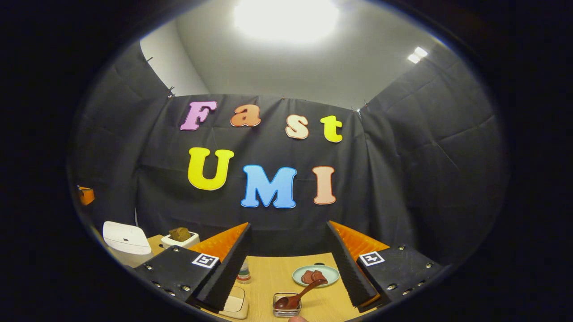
distance from camera to the toaster at (187, 242): 434 mm.
farther target (the point at (378, 197), the point at (347, 192)): The point at (347, 192).
the point at (338, 67) observed depth: 1685 mm.
Euclidean the point at (378, 197)–the toaster at (187, 242): 1144 mm.
